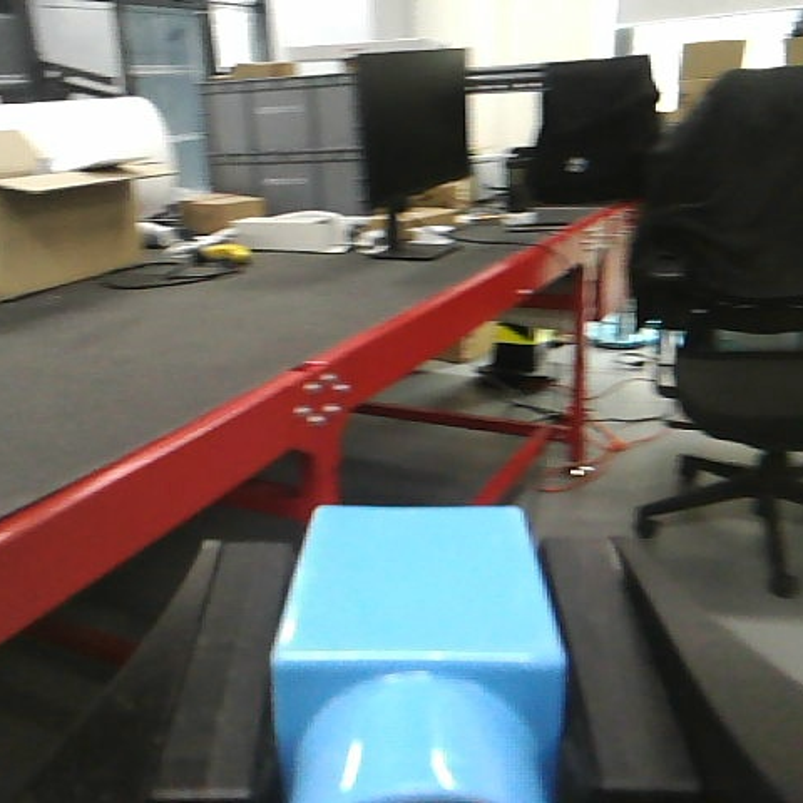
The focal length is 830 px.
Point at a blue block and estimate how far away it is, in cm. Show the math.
Pixel: (420, 664)
Opposite edges: (273, 654), (564, 654)
Apparent span = 564 − 273 = 291 px
Physical span ≈ 3.0 cm
Distance from the camera = focal length × physical span / apparent span = 830 × 3.0 / 291 = 8.6 cm
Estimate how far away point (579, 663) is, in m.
0.089
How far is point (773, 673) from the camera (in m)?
0.085
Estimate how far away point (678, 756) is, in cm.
7.9
